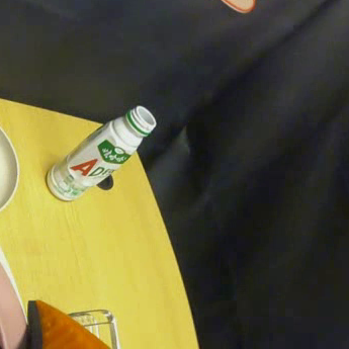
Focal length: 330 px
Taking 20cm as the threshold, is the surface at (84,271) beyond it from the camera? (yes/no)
yes
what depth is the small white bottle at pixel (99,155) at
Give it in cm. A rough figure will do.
Looks like 42cm.
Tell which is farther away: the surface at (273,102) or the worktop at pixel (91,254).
The surface at (273,102) is further away.
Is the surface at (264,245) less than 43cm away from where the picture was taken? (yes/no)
no
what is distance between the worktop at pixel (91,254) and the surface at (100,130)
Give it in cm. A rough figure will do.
It comes to 21cm.
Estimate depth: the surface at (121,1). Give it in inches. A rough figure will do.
18in.
